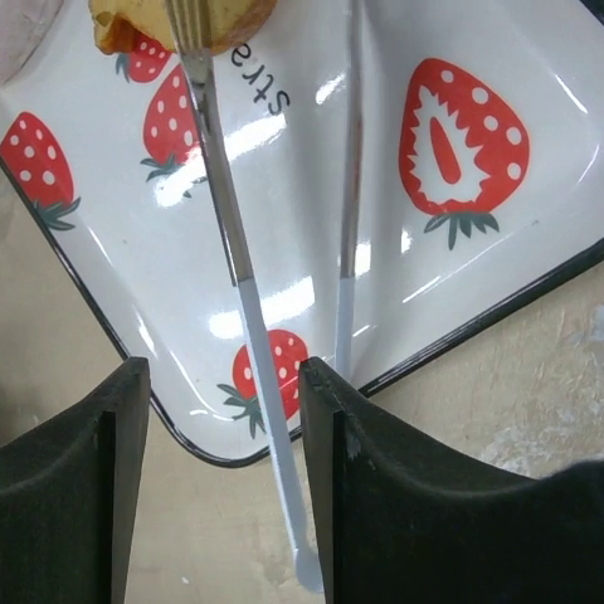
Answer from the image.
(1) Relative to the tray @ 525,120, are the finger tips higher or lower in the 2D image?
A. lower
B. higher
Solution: A
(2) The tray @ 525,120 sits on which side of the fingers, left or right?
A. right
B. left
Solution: A
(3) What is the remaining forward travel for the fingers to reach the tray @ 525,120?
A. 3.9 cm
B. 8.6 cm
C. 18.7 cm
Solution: B
